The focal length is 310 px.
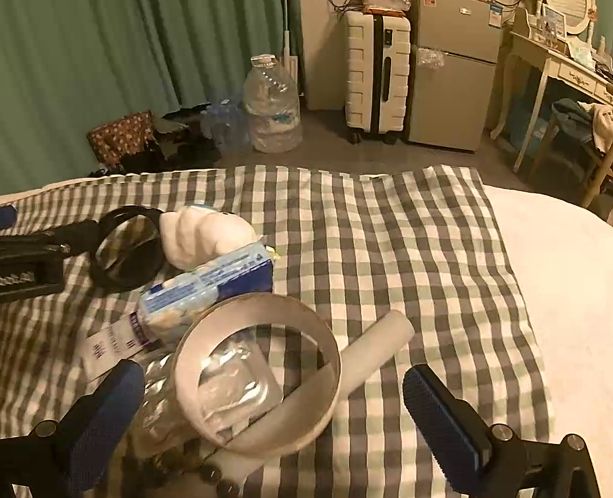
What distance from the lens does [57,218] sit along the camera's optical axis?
256 millimetres

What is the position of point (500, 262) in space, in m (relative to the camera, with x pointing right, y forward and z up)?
(0.147, 0.203, -0.007)

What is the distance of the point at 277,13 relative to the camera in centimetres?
132.8

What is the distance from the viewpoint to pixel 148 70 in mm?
1477

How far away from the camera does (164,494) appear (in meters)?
0.11

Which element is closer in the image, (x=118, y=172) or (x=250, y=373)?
(x=250, y=373)

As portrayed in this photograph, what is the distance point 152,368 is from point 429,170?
0.826ft

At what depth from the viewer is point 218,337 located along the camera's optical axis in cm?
15.6

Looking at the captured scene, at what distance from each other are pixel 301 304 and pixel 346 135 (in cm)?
147.3

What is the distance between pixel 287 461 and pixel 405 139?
152.9cm

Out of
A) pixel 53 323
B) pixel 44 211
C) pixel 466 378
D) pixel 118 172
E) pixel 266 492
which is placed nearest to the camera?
pixel 266 492

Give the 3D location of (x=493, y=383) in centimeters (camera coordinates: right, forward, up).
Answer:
(10.9, 14.3, -7.3)

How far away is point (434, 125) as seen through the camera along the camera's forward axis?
131.6cm

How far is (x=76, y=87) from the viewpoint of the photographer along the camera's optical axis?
100.3 cm

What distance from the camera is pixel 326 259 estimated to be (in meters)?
0.21

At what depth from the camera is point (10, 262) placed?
0.285 ft

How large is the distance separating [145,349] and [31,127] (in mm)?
1239

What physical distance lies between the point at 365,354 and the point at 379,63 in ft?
4.30

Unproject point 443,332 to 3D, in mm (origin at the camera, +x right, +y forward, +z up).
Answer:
(83, 170, -48)

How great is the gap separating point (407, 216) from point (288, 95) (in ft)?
3.89

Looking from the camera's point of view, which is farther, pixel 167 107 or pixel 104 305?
pixel 167 107

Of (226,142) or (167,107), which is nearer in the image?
(226,142)

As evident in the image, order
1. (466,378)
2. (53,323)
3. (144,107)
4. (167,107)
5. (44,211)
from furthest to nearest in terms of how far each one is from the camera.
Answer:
(167,107), (144,107), (44,211), (53,323), (466,378)
